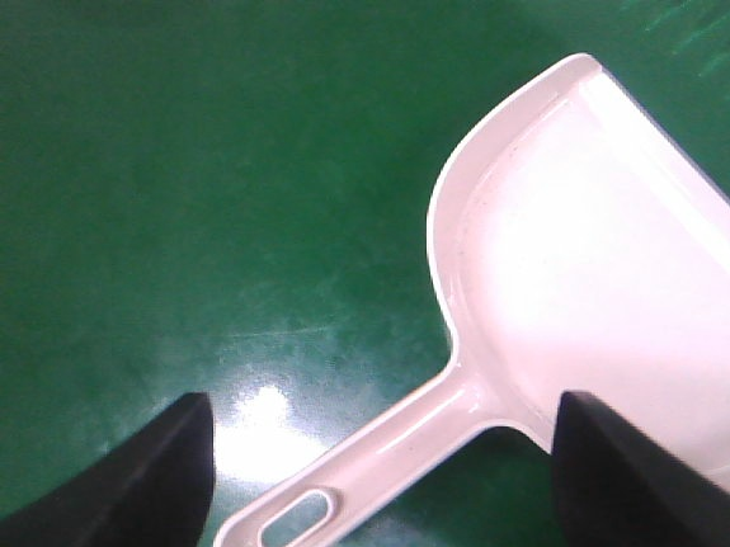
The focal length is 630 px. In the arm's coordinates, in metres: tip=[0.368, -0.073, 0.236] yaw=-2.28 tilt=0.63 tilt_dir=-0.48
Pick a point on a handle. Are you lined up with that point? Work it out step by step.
Handle: pixel (359, 475)
Going straight down, the gripper lands at: (438, 427)
Offset right in the image ≈ -0.032 m
Offset up in the image ≈ -0.018 m
Image right, in the arm's axes = (cos(yaw), sin(yaw)) = (cos(-2.28), sin(-2.28)) = (-0.651, -0.759)
Image up, in the arm's axes = (-sin(yaw), cos(yaw)) = (0.759, -0.651)
Move = offset right * image right + offset up * image up = -0.032 * (-0.651, -0.759) + (-0.018) * (0.759, -0.651) = (0.007, 0.036) m
Target = tip + move = (0.368, -0.073) + (0.007, 0.036) = (0.375, -0.037) m
Distance to move = sqrt(0.007^2 + 0.036^2) = 0.037 m
Lined up (within 0.02 m)? 0.037 >= 0.02, so no
